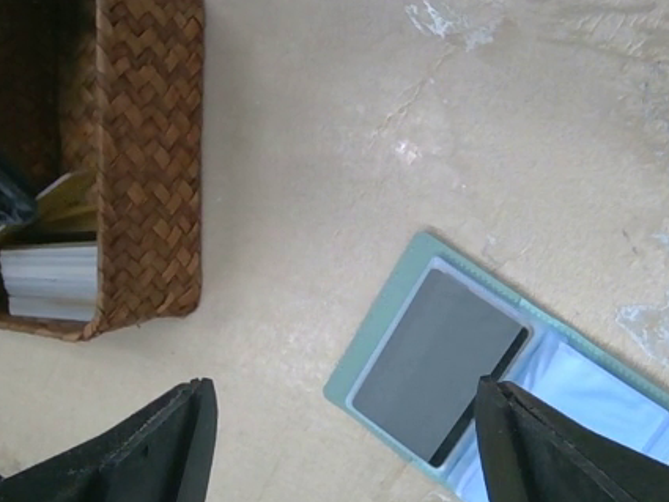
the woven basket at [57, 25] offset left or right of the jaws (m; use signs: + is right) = -0.176
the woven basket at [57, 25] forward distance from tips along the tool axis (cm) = 31.3
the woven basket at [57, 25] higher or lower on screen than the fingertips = higher
